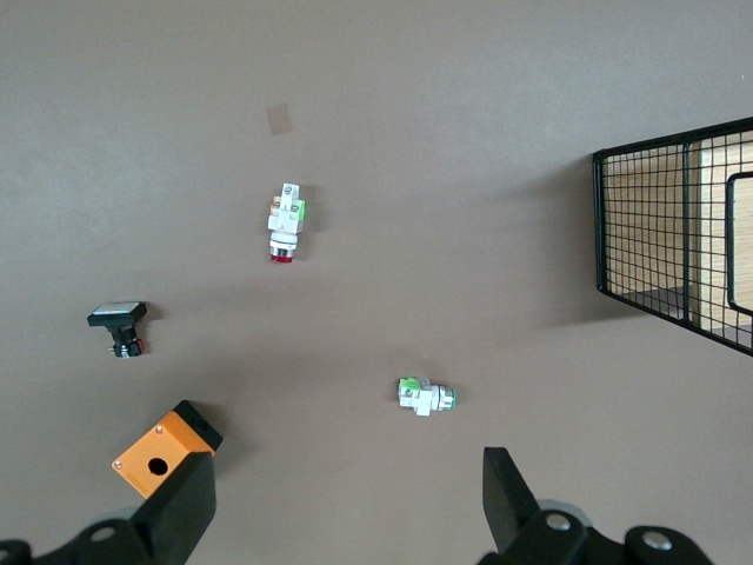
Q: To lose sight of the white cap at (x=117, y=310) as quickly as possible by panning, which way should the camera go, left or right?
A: right
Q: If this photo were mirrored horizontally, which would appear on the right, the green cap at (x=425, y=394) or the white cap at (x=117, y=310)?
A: the white cap
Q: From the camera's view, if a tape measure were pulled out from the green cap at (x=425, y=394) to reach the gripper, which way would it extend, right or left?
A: left
